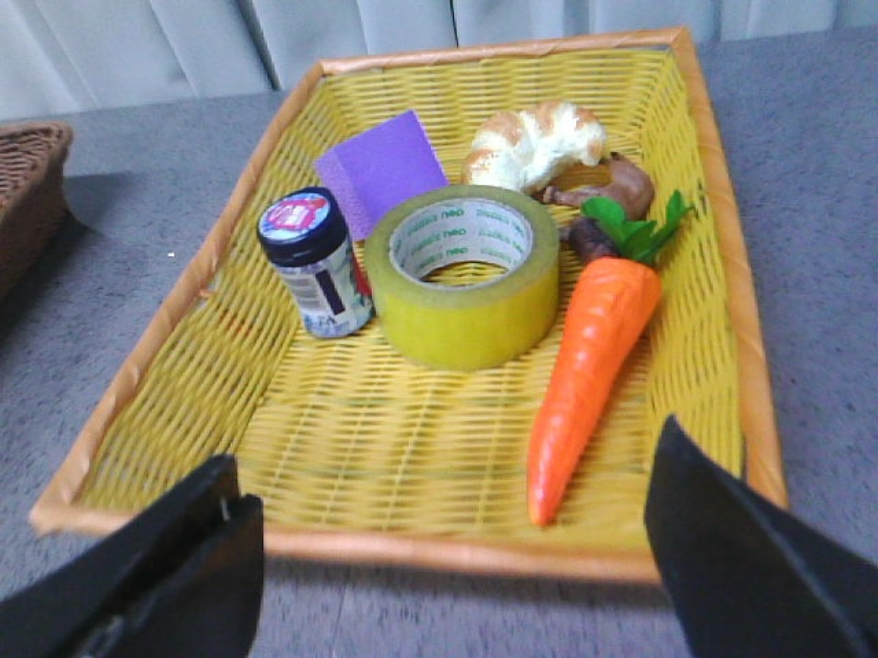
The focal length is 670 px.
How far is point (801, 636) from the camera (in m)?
0.070
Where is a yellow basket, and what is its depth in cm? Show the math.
Pixel: (379, 458)
Edges: (130, 355), (753, 295)
Size in the image = √((753 - 130)² + (355 - 295)²) = 626 px
Real size ≈ 29.8 cm
Depth = focal length · real size / size in the image = 670 · 29.8 / 626 = 31.9 cm
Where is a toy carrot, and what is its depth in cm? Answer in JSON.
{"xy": [618, 291], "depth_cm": 33.4}
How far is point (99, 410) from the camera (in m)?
0.316
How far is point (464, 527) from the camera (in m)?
0.306
